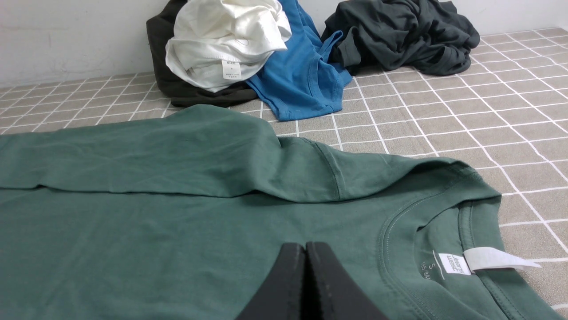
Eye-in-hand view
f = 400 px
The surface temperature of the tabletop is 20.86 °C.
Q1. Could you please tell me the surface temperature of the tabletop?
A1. The surface temperature of the tabletop is 20.86 °C.

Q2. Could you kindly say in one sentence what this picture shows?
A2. The picture shows a dark green garment laid out on a grid-lined surface in front of a gripper, with more crumpled fabric at the back.

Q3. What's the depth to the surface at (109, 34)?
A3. 724 mm

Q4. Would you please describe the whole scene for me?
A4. A large dark green garment is spread across a light surface marked with a grid of lines. Behind it are crumpled piles of white, blue and black or dark grey fabric. The dark tips of a gripper are visible at the bottom of the view.

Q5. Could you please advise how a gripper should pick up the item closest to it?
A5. Pinch an edge and lift gently.

